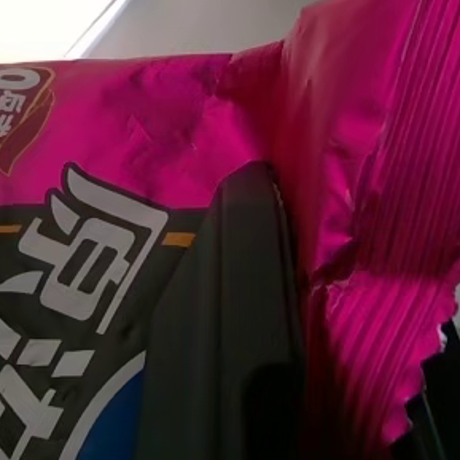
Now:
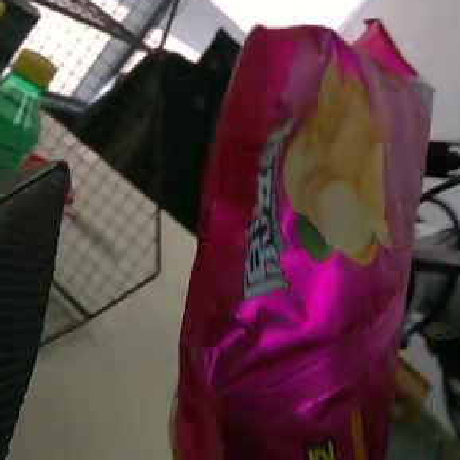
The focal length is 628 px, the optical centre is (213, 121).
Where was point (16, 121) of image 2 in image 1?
out of view
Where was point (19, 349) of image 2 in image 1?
on the gripper
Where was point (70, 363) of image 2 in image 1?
out of view
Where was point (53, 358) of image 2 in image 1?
out of view
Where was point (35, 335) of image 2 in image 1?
on the gripper
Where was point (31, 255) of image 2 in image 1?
on the gripper
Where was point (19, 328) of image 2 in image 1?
on the gripper
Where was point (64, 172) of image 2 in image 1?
on the gripper
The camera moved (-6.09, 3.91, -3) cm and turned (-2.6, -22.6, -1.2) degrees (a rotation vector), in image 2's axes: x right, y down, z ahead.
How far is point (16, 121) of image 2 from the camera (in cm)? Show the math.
Same point in image 1: out of view, so can't triangulate
Depth by eye ≈ 42.9 cm
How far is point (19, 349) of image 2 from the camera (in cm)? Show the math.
Same point in image 1: it moves with the camera, so can't triangulate
Depth by eye ≈ 8.0 cm
